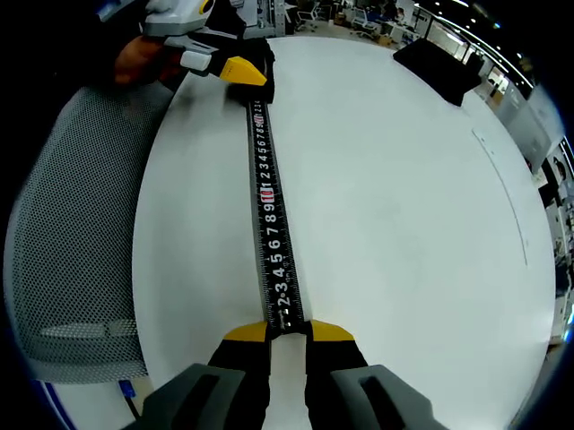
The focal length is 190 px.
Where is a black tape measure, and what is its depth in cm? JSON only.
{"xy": [278, 273], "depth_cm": 11.7}
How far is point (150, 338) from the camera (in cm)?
11.6
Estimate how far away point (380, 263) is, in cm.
13.8
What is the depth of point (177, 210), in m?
0.152
